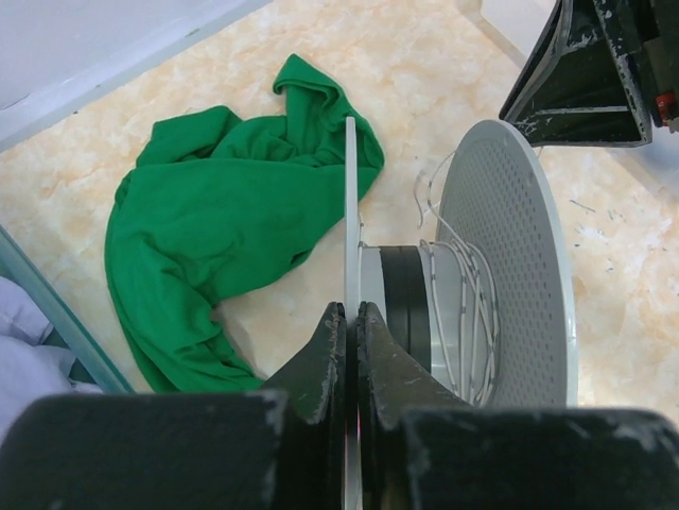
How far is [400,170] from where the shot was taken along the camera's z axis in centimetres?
43.4

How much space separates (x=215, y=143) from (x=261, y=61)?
0.380 feet

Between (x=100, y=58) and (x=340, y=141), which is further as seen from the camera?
(x=100, y=58)

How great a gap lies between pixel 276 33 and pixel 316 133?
0.14m

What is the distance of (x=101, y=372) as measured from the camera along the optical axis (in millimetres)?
316

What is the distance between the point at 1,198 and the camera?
45.5cm

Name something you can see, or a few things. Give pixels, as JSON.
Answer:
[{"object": "clear tub", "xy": [672, 170]}]

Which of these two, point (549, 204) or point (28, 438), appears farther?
point (549, 204)

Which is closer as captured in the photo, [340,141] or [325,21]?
[340,141]

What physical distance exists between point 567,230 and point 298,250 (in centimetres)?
24.2

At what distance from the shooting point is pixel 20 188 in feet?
1.50

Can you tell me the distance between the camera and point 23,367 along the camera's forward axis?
354mm

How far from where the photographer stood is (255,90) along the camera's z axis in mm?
469

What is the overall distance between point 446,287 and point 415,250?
0.075 ft

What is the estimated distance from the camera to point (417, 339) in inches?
7.28

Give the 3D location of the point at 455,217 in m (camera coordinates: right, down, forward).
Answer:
(0.060, -0.019, 0.234)

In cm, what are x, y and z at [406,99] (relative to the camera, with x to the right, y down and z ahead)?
(6.7, -15.5, 45.5)

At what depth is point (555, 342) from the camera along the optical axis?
0.14 metres
